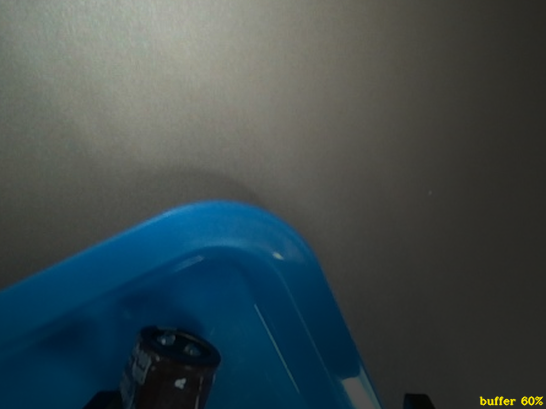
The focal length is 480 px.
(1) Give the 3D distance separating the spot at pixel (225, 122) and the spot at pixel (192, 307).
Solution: 68 millimeters
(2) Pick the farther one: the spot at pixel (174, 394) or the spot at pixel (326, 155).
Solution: the spot at pixel (326, 155)
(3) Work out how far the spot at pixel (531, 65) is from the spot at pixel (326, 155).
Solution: 95 millimeters
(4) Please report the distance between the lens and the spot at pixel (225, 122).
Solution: 171 millimeters
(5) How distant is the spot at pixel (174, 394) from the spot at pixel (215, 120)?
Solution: 93 millimeters
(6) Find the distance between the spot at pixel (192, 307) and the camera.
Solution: 173 millimeters
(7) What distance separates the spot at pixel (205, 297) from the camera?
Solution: 174 millimeters
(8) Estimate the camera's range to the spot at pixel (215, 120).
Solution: 171 millimeters
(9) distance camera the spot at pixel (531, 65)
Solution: 195 millimeters
